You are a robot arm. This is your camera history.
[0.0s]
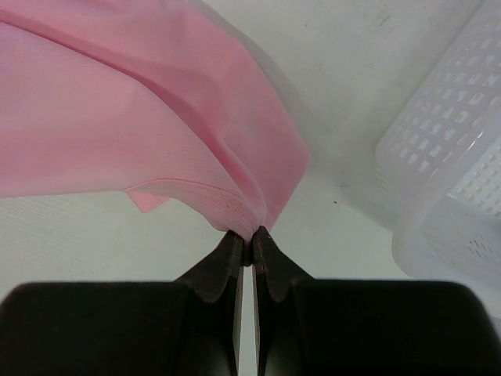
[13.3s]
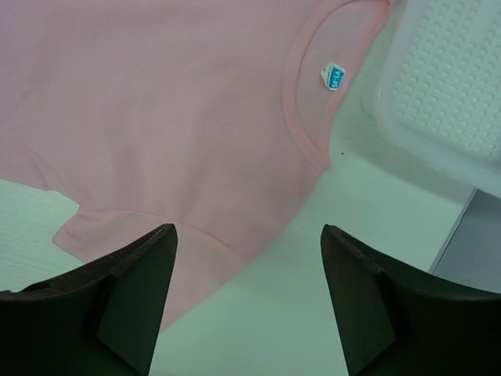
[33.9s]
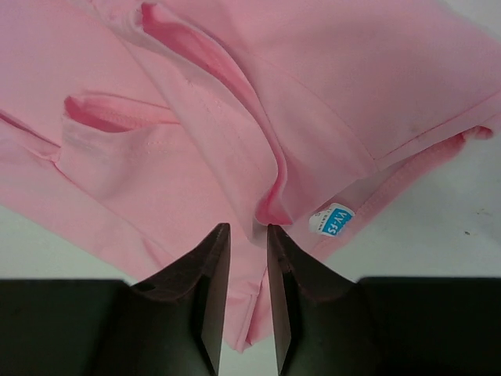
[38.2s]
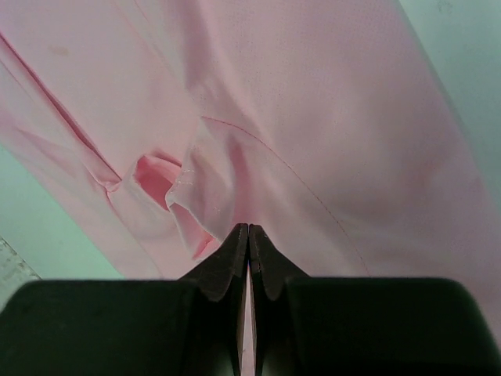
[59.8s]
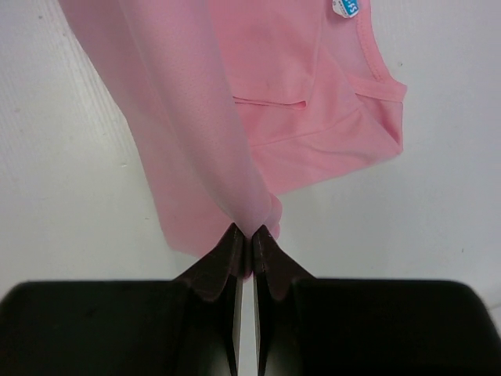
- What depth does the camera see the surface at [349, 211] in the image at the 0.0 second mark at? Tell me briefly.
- Maybe 10.8 inches.
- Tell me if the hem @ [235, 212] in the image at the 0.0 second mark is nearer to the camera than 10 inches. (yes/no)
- Yes
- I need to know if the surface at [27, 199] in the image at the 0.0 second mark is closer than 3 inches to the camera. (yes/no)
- No
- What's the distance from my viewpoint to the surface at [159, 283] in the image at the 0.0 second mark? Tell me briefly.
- It's 1.3 inches away.
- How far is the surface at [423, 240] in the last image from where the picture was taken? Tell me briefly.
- Its depth is about 12.6 inches.
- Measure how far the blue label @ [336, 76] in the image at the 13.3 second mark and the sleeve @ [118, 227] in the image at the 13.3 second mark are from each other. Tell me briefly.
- Close to 10.6 inches.
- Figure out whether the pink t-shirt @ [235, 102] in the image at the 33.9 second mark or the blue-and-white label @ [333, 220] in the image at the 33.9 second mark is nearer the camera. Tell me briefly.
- The pink t-shirt, I think.
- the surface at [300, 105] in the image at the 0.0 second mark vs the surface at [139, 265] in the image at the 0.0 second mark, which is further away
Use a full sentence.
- The surface at [139, 265] in the image at the 0.0 second mark is deeper.
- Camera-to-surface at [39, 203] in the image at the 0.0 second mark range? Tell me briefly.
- About 8.7 inches.
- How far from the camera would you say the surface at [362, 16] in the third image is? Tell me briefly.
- 6.2 inches from the camera.
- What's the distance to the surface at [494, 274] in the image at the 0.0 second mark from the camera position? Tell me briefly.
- I'd estimate 8.8 inches.
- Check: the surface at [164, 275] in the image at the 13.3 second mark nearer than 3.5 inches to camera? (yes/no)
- No
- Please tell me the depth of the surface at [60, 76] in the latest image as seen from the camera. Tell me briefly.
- The depth is 9.8 inches.
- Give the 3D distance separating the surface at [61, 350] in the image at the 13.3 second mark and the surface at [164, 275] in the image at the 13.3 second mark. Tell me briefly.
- Around 2.6 inches.
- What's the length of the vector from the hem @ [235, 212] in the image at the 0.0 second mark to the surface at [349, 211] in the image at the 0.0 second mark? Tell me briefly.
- Estimated: 6.8 inches.
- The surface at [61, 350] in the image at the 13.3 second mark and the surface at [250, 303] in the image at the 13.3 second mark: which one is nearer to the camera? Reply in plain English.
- Looks like the surface at [61, 350] in the image at the 13.3 second mark.
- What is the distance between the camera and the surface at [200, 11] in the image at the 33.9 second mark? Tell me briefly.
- The depth is 6.4 inches.
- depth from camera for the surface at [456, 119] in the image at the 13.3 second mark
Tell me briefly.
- Close to 13.4 inches.
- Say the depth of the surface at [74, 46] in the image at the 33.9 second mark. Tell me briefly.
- Around 7.3 inches.
